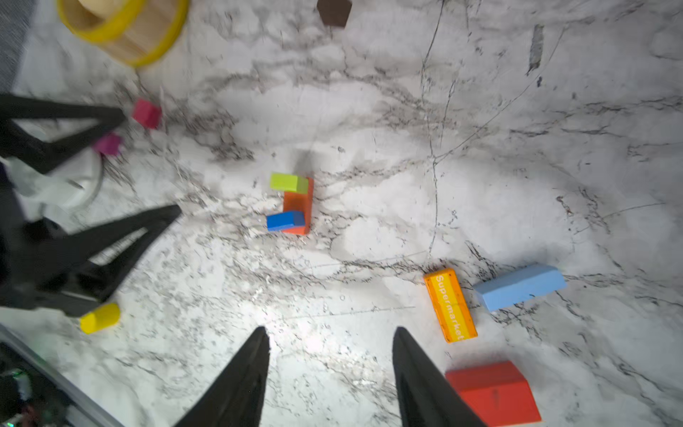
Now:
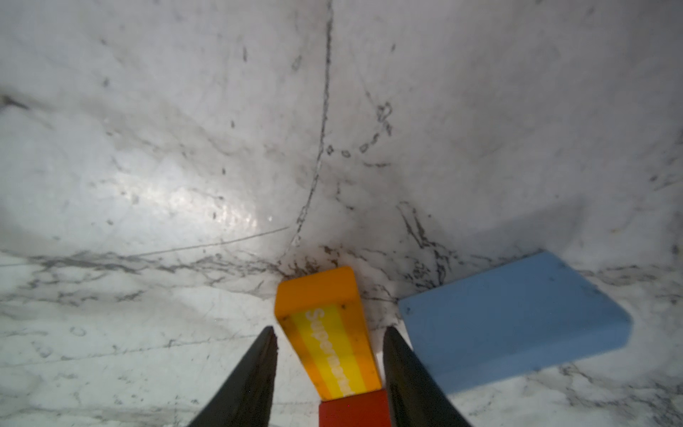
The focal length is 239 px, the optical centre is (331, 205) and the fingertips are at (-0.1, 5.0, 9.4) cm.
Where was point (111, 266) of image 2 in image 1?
[365, 265]
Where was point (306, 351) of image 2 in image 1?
[437, 302]
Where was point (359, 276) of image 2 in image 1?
[455, 274]
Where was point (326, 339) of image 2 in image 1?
[445, 293]
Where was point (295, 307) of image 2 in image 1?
[431, 276]
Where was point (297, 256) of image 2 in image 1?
[429, 263]
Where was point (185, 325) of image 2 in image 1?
[382, 298]
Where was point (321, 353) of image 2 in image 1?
[444, 302]
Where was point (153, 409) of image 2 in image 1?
[353, 360]
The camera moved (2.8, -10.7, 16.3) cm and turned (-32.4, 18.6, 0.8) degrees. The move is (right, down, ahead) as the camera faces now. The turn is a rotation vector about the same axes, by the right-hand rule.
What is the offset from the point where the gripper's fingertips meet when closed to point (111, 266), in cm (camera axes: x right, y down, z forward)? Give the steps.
Match in image 1: (365, 265)
Lens distortion: small
Corrected for the turn = (365, 265) rotated by (32.4, -18.6, -0.8) degrees = (284, 125)
Shift in x = 284 − 111 = 173 px
Pixels from centre = 284 − 331 = -47 px
Depth = (focal length × move right − pixels from centre × move ahead) / shift = (239 × 2.8 − (-47) × 16.3) / 173 = (669.2 − (-766.1)) / 173 = 1435.3 / 173 = 8.3 cm
Right of the camera = (x − centre x) × depth / focal length = (111 − 331) × 8.3 / 239 = -7.6 cm
Down from the camera = (y − centre y) × depth / focal length = (266 − 205) × 8.3 / 239 = 2.1 cm
From the fingertips = (right, down, depth) − fingertips = (-7.6, 2.1, 8.3) − (-0.1, 5.0, 9.4) = (-7.5, -2.9, -1.1) cm
Between the fingers? no
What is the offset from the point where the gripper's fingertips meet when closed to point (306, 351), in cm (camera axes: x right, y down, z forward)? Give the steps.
Match in image 1: (437, 302)
Lens distortion: small
Corrected for the turn = (437, 302) rotated by (32.4, -18.6, -0.8) degrees = (349, 158)
Shift in y = 158 − 351 = -193 px
Pixels from centre = 158 − 205 = -47 px
Depth = (focal length × move down − pixels from centre × move ahead) / shift = (239 × (-10.7) − (-47) × 16.3) / (-193) = (-2557.3 − (-766.1)) / (-193) = -1791.2 / (-193) = 9.3 cm
Right of the camera ≈ -1.0 cm
Down from the camera ≈ 5.3 cm
From the fingertips = (right, down, depth) − fingertips = (-1.0, 5.3, 9.3) − (-0.1, 5.0, 9.4) = (-0.9, 0.3, -0.1) cm
Between the fingers? yes
